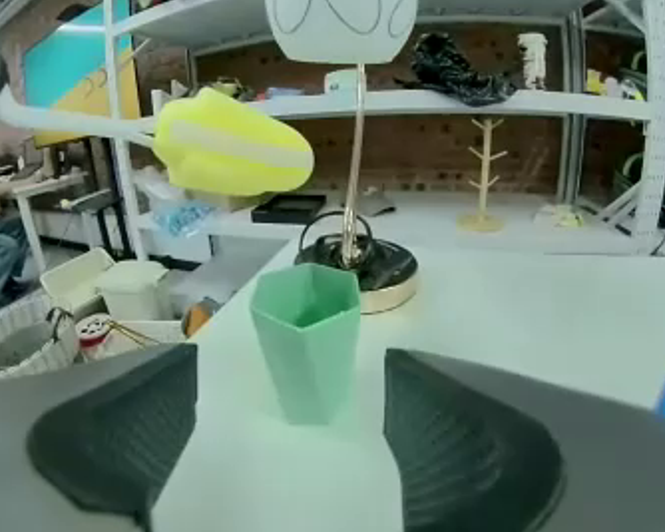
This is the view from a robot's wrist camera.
(1) which of the brush @ (233, 146) and the surface at (100, 244) does the camera see from farther away
Solution: surface at (100, 244)
(2) which of the surface at (82, 66) and the surface at (84, 224) does the camera see from farther away
Solution: surface at (84, 224)
(3) which of the surface at (301, 208) and the surface at (311, 124) does the camera see from farther away
Solution: surface at (311, 124)
(4) which of the surface at (76, 291) and the surface at (331, 277) does the camera see from farther away
Solution: surface at (76, 291)
(5) In the actual world, the brush @ (233, 146) is how far from the surface at (76, 291) in mm?
Solution: 1633
